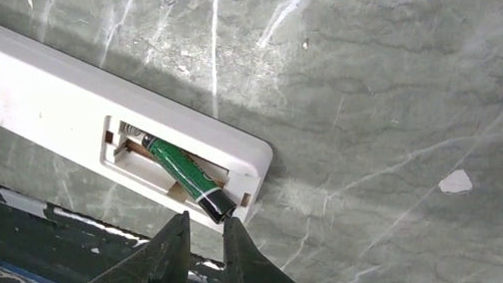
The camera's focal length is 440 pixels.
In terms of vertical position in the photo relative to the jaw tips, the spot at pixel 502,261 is further down.
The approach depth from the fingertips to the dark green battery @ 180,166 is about 21 mm.
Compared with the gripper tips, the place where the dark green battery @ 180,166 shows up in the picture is higher.
